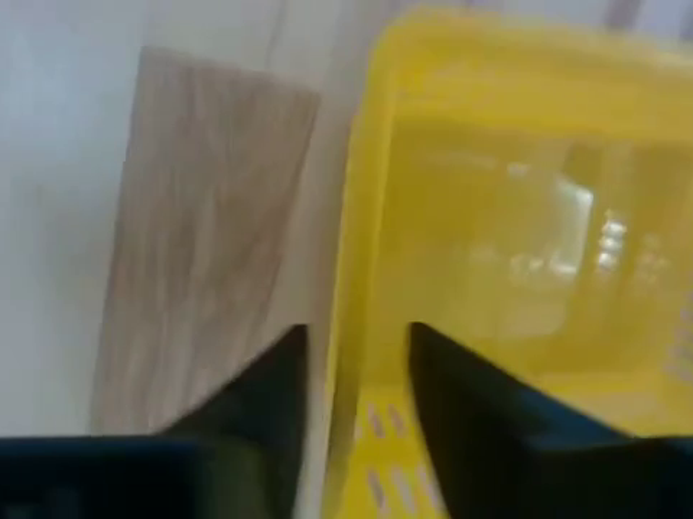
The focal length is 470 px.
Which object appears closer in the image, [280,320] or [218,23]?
[218,23]

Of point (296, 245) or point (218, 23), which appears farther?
point (296, 245)

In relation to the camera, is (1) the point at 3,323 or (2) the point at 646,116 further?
(2) the point at 646,116

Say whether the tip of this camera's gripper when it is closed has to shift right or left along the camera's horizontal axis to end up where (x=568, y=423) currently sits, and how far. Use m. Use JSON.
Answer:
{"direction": "right", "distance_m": 0.027}

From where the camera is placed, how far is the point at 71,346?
0.413ft

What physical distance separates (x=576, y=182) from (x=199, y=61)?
0.119m

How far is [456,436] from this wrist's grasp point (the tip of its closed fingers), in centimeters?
3.6

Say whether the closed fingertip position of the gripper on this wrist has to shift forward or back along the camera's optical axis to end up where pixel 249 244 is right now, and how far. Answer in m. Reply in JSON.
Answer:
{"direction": "forward", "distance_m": 0.022}

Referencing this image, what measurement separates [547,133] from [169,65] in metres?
0.109

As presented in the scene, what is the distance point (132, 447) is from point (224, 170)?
0.100m

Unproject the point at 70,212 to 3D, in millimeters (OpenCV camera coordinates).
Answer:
(-72, -12, 117)

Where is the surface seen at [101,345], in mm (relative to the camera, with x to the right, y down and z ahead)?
(-70, 25, 128)

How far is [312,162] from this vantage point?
0.429 ft

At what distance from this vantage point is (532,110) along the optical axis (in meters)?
0.137

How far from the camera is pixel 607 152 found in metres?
0.152

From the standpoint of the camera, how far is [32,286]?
0.390 ft

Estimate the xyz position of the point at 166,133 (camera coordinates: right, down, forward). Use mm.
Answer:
(-47, -33, 118)

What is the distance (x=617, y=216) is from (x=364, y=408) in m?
0.105

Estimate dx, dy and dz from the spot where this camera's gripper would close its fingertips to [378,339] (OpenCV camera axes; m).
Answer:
(0.007, 0.005, 0.038)

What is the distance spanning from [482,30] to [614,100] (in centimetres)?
4.8

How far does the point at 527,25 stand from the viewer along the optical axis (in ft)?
0.449

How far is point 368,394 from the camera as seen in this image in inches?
5.97

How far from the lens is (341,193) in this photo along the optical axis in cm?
13.6

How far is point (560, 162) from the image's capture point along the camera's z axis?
0.149 meters

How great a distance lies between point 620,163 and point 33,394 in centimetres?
19.2
